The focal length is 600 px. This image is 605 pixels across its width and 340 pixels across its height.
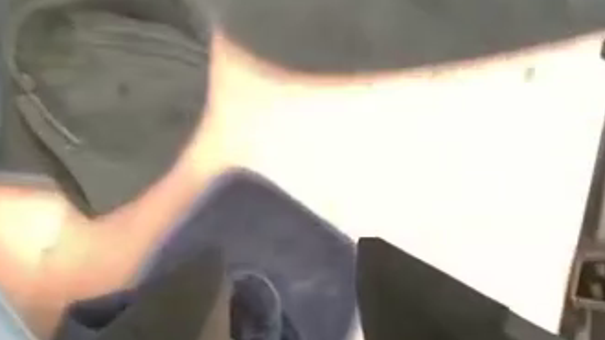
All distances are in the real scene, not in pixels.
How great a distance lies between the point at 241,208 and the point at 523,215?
25.6cm

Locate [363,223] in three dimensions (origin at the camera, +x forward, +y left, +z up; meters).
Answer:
(0.485, -0.047, -0.042)

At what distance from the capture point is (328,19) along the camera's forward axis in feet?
0.668

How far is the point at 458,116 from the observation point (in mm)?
530

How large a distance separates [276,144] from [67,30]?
0.580ft

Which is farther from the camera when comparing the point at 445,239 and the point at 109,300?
the point at 445,239

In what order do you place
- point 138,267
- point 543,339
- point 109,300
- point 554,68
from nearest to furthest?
point 543,339
point 109,300
point 138,267
point 554,68

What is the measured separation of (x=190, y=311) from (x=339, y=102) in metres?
0.424

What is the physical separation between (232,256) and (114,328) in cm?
36.7

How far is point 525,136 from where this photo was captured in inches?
21.74

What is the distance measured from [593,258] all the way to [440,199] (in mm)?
145

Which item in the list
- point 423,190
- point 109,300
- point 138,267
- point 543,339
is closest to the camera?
point 543,339

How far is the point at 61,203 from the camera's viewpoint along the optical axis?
401mm

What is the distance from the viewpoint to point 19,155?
0.370m

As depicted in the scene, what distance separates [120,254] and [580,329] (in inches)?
15.48

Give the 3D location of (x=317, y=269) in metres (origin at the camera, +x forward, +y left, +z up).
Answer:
(0.444, -0.010, -0.073)

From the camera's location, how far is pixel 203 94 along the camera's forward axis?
42.5 cm

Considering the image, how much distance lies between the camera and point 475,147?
20.93 inches

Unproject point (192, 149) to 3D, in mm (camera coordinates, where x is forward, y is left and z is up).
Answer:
(442, 83, 15)

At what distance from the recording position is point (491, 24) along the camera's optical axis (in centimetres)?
19.0

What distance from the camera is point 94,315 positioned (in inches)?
13.73

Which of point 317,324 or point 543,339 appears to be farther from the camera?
point 317,324

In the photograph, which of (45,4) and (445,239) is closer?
(45,4)
